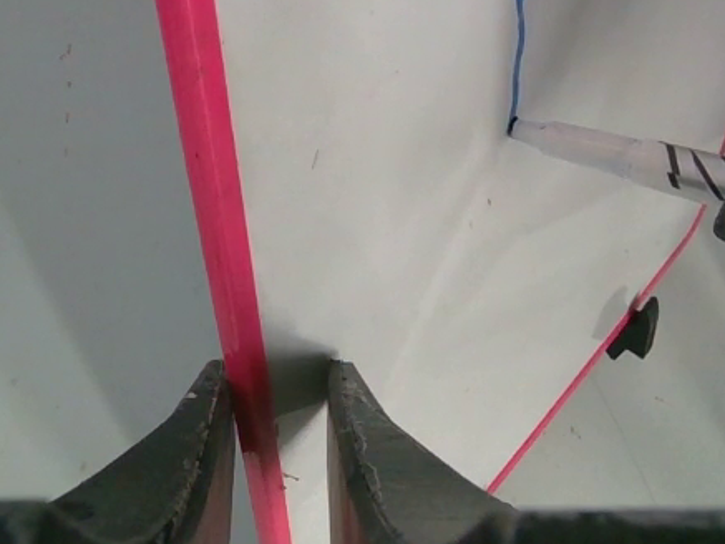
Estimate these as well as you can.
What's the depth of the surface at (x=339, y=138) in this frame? That's 0.126 m.
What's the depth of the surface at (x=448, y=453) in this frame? That's 0.231 m.
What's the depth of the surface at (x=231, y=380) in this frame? That's 0.127 m.
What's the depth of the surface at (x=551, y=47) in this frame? That's 0.179 m.
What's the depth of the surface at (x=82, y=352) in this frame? That's 0.245 m.
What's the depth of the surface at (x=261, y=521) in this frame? That's 0.158 m.
